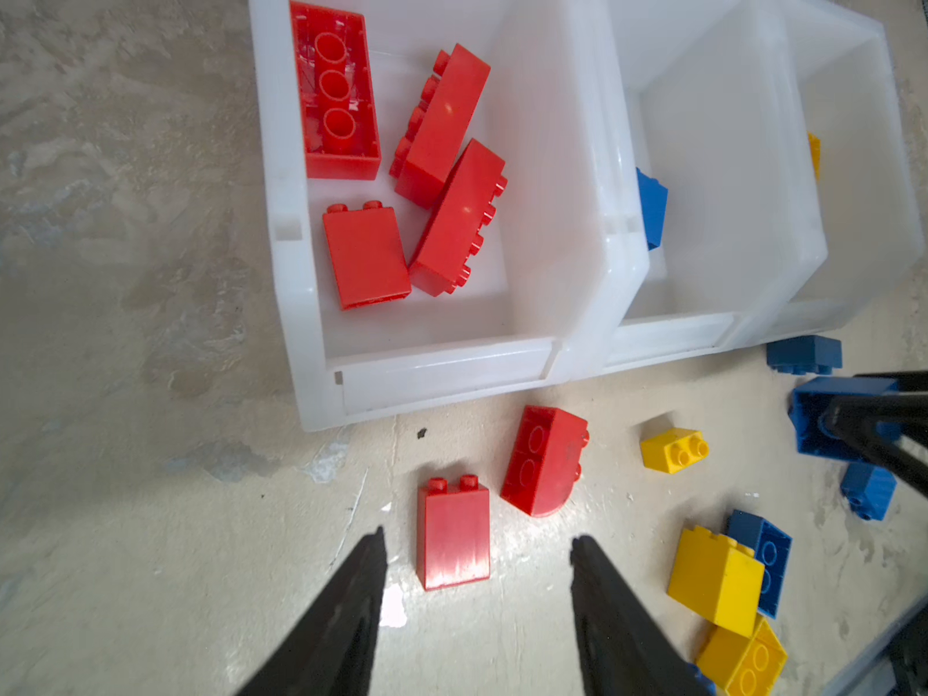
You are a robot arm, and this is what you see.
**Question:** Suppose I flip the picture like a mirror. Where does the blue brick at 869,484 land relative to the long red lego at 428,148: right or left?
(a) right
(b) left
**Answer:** b

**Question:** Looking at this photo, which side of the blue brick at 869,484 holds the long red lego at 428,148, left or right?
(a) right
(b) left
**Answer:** b

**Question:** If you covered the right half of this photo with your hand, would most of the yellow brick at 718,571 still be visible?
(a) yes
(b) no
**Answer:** b

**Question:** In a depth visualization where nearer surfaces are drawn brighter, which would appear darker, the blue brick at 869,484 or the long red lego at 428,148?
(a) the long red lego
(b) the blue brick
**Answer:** b

